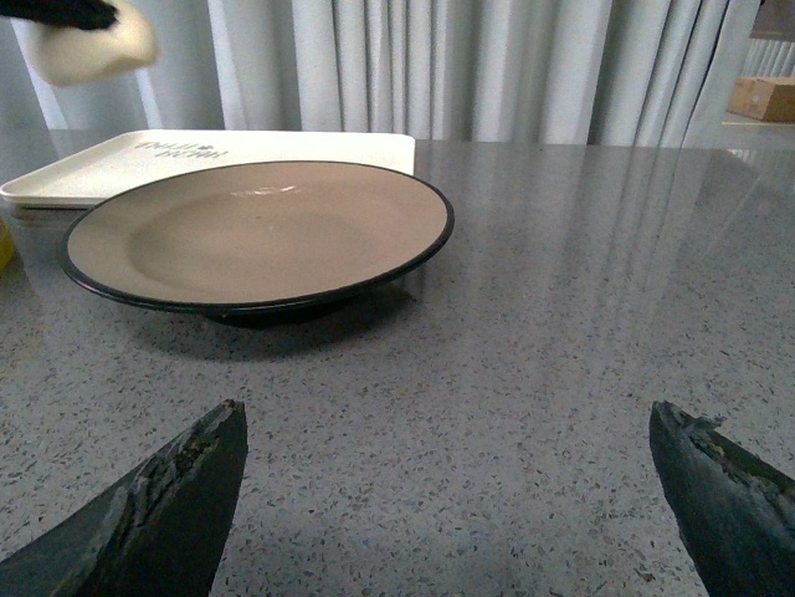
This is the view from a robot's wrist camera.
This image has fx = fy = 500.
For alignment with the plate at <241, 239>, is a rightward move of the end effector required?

no

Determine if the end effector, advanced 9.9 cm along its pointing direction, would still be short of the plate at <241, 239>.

yes

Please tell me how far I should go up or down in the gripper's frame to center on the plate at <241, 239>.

down by 6.3 cm

